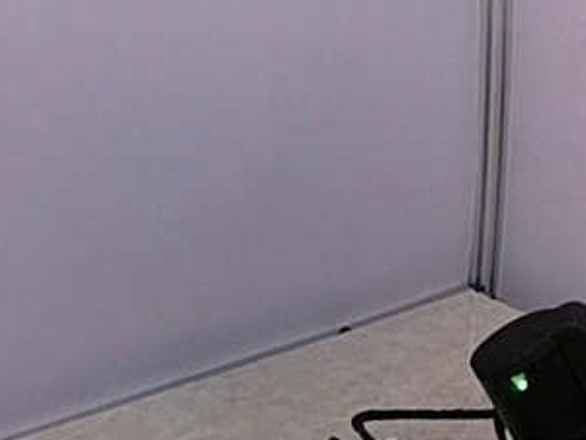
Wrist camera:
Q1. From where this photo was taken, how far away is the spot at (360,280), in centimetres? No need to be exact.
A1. 84 centimetres.

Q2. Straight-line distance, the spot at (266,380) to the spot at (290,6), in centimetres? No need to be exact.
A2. 39 centimetres.

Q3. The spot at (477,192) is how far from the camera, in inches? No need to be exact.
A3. 37 inches.

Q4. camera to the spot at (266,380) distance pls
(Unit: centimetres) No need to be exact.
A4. 69 centimetres.

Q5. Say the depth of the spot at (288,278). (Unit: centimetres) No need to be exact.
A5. 78 centimetres.

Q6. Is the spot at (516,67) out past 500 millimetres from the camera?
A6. Yep.

